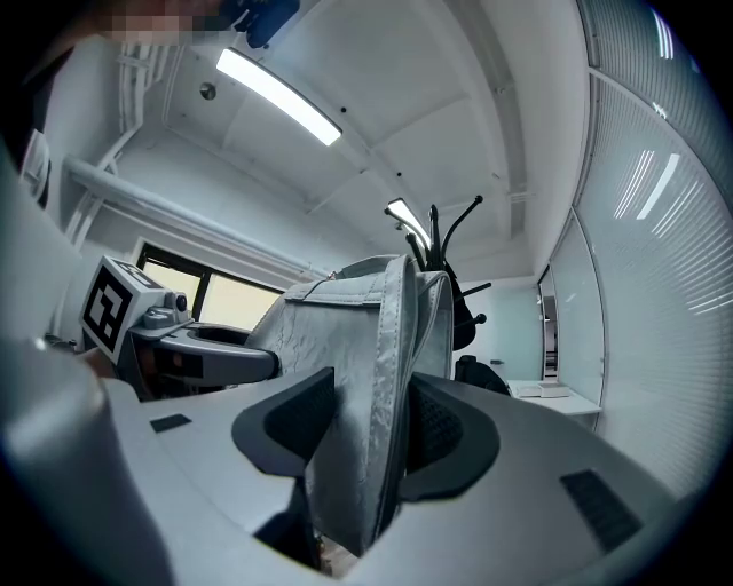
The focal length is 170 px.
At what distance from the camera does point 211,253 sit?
5.656 feet

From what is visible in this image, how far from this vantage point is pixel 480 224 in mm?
2715

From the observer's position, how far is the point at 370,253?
11.989ft

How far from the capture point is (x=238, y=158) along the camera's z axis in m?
1.765

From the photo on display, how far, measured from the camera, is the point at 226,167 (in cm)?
171.0

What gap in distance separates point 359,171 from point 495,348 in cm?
362.3

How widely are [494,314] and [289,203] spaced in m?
4.058

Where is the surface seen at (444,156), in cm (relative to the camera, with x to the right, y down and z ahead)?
(98.3, -170.4, 179.4)

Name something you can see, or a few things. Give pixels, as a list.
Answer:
- bag [345,367]

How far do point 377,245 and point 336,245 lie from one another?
103.6cm

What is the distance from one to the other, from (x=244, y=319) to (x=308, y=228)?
1.773 m

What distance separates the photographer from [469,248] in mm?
3266

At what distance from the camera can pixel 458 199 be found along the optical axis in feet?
7.756

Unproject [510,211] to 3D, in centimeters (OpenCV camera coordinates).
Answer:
(228.7, -125.5, 219.1)

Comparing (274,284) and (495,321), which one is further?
(495,321)

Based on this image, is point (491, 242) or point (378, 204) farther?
point (491, 242)

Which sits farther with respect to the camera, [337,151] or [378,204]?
[378,204]

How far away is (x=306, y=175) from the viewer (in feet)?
7.197
